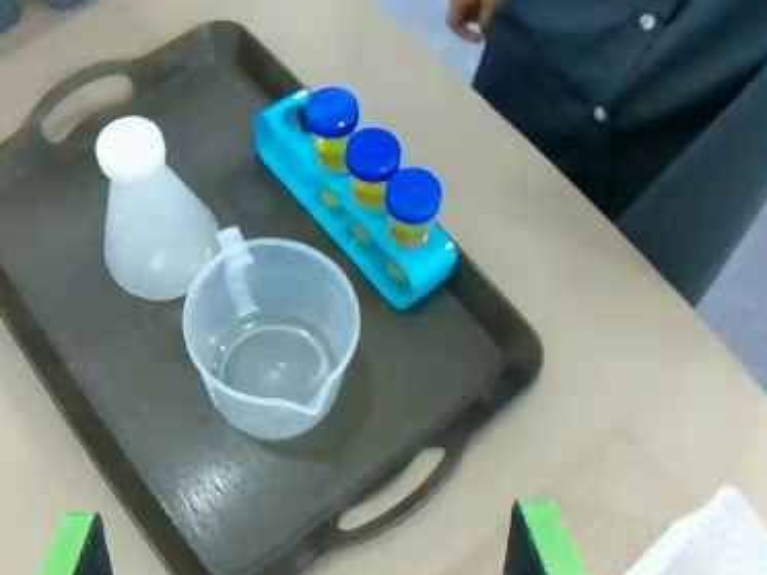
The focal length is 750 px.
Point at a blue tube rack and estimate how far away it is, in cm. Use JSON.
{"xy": [405, 275], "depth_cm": 48.2}
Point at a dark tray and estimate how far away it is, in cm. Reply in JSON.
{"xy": [240, 512], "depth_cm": 47.2}
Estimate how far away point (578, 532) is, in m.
0.470
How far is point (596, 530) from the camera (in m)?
0.470
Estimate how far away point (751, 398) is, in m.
0.504
